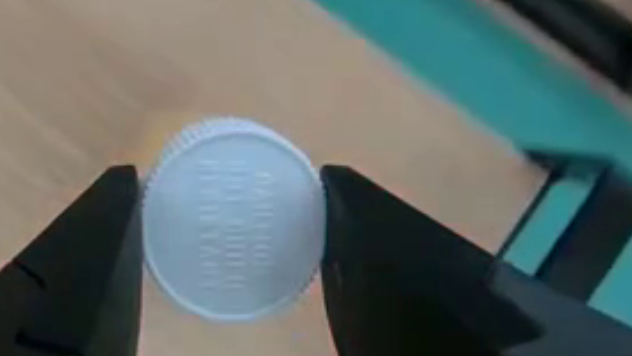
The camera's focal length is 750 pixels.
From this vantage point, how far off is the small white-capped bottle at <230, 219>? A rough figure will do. 10 centimetres from the camera.
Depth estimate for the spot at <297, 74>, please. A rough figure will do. Roughly 17 centimetres from the viewpoint.
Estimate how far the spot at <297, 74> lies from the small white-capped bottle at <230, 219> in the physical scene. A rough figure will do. Straight line: 8 centimetres.
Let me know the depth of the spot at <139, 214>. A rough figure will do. Estimated at 9 centimetres.
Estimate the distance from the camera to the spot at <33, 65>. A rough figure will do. I'd say 16 centimetres.
